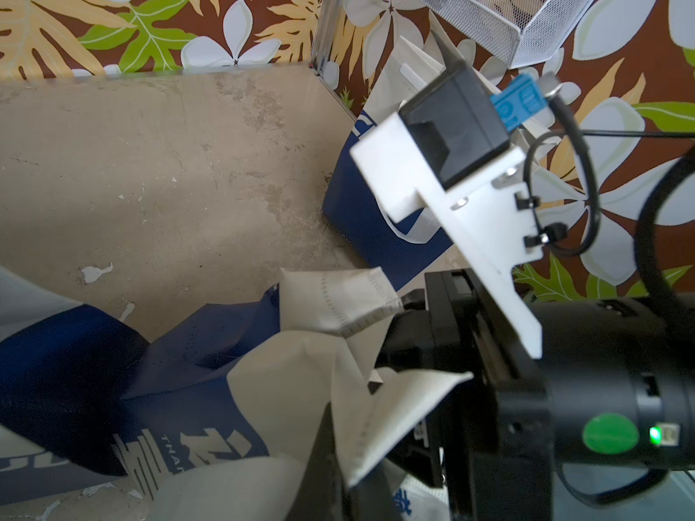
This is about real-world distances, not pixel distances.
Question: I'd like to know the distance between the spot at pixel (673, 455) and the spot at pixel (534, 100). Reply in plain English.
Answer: ~11.2 centimetres

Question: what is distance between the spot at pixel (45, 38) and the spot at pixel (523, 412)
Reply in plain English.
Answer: Around 71.6 centimetres, point to point.

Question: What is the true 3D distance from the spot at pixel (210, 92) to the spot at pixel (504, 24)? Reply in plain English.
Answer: roughly 50.3 centimetres

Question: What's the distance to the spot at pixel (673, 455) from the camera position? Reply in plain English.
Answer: Depth: 9.1 centimetres.

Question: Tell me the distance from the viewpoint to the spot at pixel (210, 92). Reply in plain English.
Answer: The camera is 55.9 centimetres from the spot at pixel (210, 92).

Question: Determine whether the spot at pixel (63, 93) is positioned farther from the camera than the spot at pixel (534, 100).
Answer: yes

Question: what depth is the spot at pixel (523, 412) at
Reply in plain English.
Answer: Estimated at 7.5 centimetres.

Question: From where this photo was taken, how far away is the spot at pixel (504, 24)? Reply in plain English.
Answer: The spot at pixel (504, 24) sits about 33.8 centimetres away.

